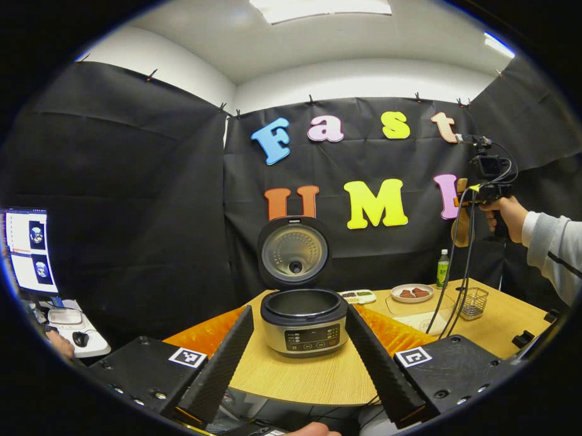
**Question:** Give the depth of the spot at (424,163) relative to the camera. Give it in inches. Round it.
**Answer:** Roughly 38 in from the viewpoint.

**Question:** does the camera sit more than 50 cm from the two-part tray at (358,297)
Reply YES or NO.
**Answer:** YES

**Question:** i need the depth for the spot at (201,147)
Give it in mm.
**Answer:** 1056 mm, roughly.

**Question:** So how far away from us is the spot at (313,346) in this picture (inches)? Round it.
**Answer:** Close to 14 in.

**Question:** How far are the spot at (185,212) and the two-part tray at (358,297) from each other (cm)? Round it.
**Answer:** Straight line: 97 cm.

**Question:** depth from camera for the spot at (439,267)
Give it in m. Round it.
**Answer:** 0.71 m or so.

